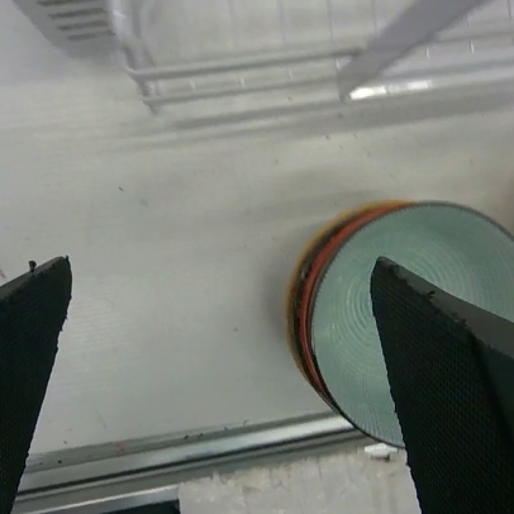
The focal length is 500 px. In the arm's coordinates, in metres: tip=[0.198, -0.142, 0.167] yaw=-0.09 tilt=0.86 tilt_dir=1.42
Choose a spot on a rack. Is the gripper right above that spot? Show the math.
Rack: at (250, 0)
Where the gripper would land: (205, 256)
Offset right in the image ≈ 0.026 m
Offset up in the image ≈ 0.161 m
Image right, in the arm's axes = (cos(yaw), sin(yaw)) = (cos(-0.09), sin(-0.09)) = (0.996, -0.090)
Image up, in the arm's axes = (-sin(yaw), cos(yaw)) = (0.090, 0.996)
Move = offset right × image right + offset up × image up = 0.026 × (0.996, -0.090) + 0.161 × (0.090, 0.996) = (0.040, 0.158) m
New position = tip + move = (0.198, -0.142) + (0.040, 0.158) = (0.238, 0.016) m
Distance to move = √(0.040² + 0.158²) = 0.163 m
Lined up (within 0.02 m)? 0.163 ≥ 0.02, so no
